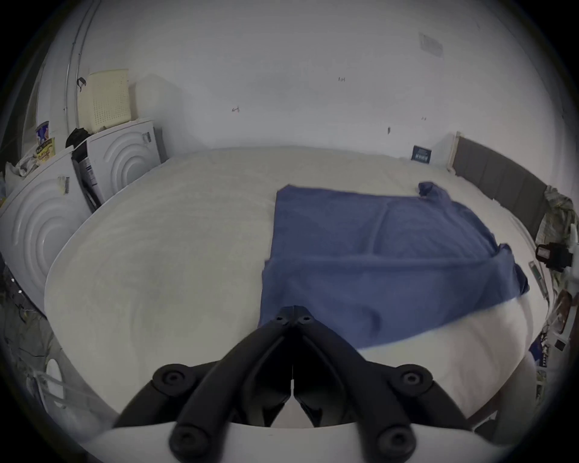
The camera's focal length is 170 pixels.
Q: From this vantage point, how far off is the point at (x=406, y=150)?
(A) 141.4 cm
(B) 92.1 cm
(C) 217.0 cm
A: (B) 92.1 cm
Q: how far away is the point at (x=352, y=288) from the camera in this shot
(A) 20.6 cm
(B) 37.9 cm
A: (A) 20.6 cm
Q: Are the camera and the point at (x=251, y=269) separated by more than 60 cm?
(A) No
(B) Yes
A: (A) No
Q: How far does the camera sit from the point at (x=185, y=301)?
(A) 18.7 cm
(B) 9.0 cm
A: (A) 18.7 cm
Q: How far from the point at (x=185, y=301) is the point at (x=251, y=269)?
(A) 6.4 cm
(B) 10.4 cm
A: (B) 10.4 cm
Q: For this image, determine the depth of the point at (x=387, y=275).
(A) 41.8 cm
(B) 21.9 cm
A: (B) 21.9 cm
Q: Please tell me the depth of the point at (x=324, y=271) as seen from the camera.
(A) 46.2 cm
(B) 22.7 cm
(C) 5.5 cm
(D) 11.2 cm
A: (B) 22.7 cm
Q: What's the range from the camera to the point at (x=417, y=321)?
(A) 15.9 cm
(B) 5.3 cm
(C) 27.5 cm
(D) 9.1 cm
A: (A) 15.9 cm
